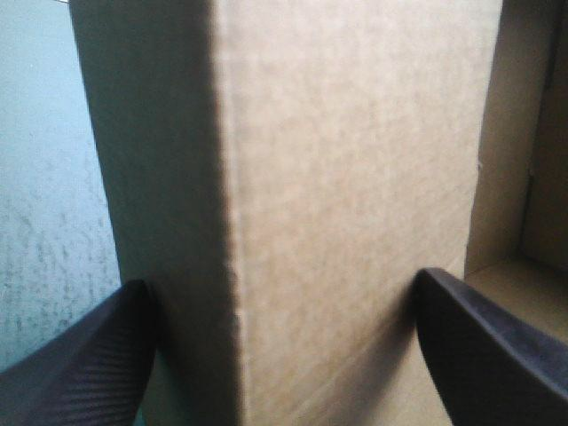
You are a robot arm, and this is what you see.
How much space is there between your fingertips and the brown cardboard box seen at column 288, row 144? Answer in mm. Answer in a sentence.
Measured from the fingertips, the brown cardboard box seen at column 288, row 144 is 62 mm away.
